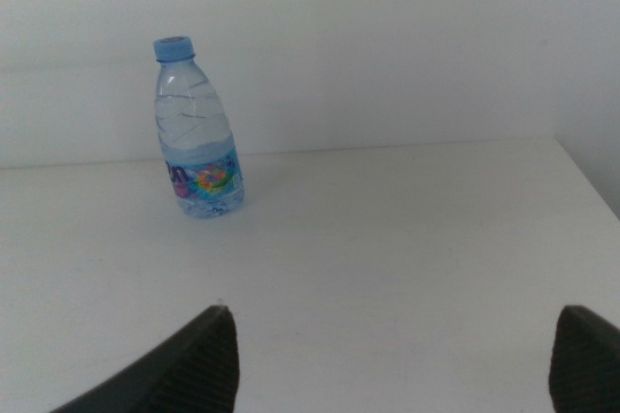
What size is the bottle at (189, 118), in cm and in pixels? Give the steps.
Actual size ≈ 16.8 cm
Endpoints: (167, 38), (217, 215)
Apparent size = √((217 - 167)² + (215 - 38)²) = 184 px
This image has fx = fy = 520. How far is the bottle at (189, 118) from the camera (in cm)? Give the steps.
Depth = focal length · actual size / apparent size = 520 · 16.8 / 184 = 47.5 cm
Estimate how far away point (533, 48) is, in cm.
59.0
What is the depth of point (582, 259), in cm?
42.1
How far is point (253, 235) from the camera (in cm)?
48.6
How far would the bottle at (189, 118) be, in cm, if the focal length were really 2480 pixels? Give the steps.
Depth = focal length · actual size / apparent size = 2480 · 16.8 / 184 = 226.4 cm
